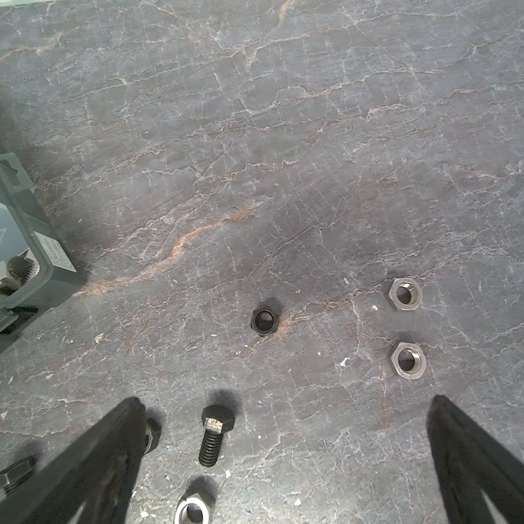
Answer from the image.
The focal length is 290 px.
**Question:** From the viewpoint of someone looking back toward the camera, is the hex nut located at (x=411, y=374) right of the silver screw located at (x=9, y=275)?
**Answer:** No

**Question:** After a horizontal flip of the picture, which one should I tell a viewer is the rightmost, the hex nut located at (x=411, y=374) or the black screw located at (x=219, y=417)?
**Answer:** The black screw

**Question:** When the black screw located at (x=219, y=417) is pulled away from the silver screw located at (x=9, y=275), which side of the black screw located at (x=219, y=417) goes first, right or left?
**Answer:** Right

